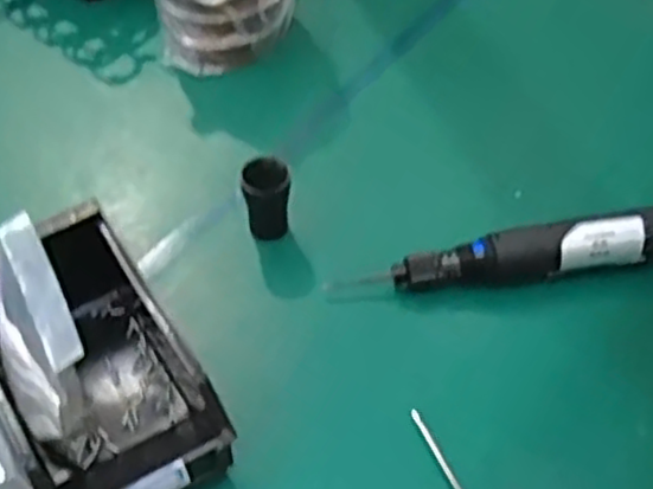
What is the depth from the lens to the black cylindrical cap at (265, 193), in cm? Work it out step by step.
Edge pixels: (265, 156), (265, 242)
Real size parallel to the image plane ≈ 5.7 cm
Size in pixels = 242 - 156 = 86 px
Focal length ≈ 850 px
Depth = focal length · real size / size in pixels = 850 · 5.7 / 86 = 56.3 cm
